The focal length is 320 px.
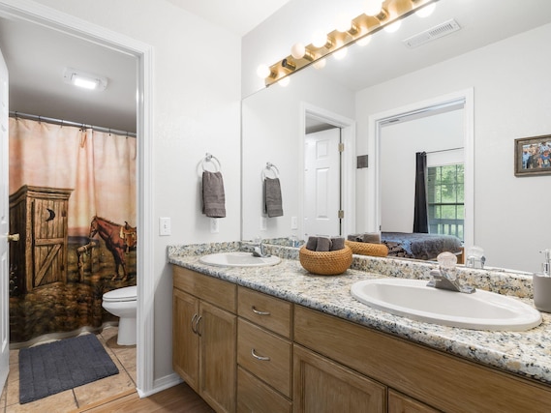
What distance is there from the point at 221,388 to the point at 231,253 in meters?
0.80

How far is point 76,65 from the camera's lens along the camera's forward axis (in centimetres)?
235

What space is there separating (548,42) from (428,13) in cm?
49

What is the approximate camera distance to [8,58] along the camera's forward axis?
2219mm

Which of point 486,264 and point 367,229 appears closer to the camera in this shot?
point 486,264

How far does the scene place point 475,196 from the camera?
1.16 m

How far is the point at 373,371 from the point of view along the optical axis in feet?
2.87

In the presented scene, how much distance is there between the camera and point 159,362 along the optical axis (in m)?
1.92

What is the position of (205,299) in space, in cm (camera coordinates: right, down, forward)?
(-36, 48, 162)

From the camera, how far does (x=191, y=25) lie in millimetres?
2045

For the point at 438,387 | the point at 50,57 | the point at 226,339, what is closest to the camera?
the point at 438,387

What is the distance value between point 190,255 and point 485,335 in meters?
1.64

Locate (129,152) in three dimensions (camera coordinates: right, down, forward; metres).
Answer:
(-1.46, -0.54, 3.13)

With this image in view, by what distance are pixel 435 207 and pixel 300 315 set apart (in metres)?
0.67

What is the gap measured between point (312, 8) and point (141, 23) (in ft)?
3.27

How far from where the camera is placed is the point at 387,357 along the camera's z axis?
84 cm

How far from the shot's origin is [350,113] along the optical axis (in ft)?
5.24

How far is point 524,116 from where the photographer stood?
105cm

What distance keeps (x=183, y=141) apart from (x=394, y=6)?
1.35 metres

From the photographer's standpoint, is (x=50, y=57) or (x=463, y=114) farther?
(x=50, y=57)

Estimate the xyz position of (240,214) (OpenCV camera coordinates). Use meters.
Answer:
(-0.25, 0.06, 2.27)

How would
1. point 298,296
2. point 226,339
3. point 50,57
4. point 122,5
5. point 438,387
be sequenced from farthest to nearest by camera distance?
point 50,57 > point 122,5 > point 226,339 > point 298,296 > point 438,387

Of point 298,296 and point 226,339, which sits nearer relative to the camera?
point 298,296
